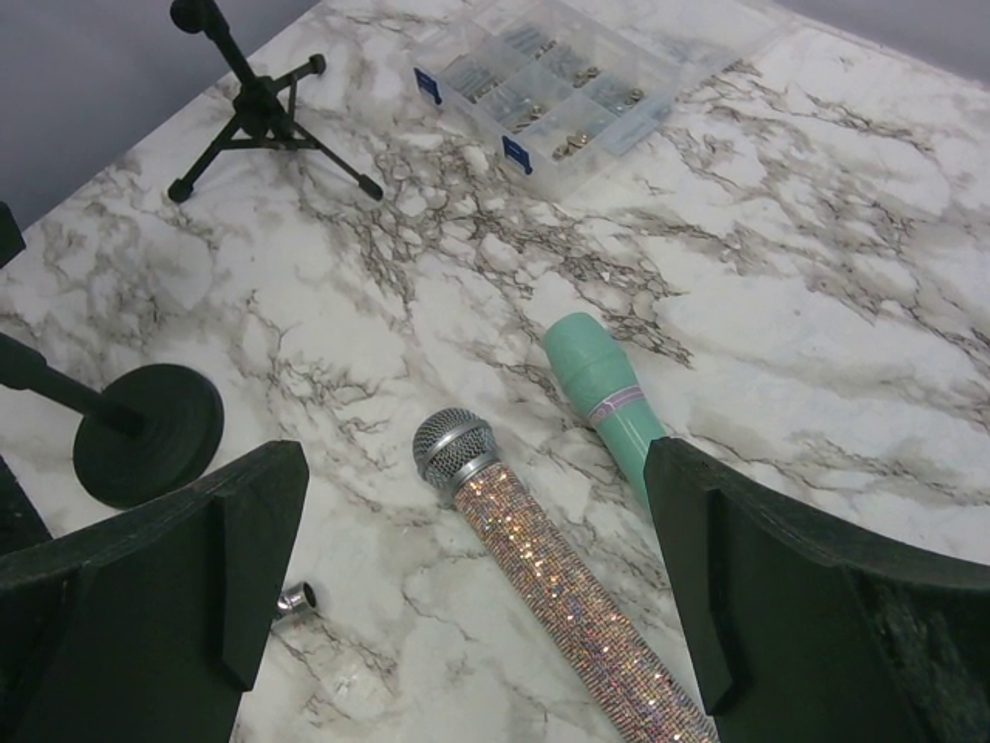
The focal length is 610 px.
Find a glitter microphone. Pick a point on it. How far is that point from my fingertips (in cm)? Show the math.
Where the fingertips would meet: at (474, 455), depth ≈ 14.9 cm
Glitter microphone: at (545, 558), depth ≈ 32.6 cm
Ahead = object depth - fingertip depth = 32.6 - 14.9 = 17.7 cm
Right of the fingertips ≈ 3.1 cm
Down from the fingertips ≈ 7.8 cm
Total distance = sqrt(ahead^2 + right^2 + down^2) = sqrt(17.7^2 + 3.1^2 + 7.8^2) = 19.6 cm
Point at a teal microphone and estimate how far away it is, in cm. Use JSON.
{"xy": [608, 400], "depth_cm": 35.7}
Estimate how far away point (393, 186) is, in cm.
51.0
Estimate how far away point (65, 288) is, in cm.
52.1
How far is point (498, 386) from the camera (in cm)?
41.5
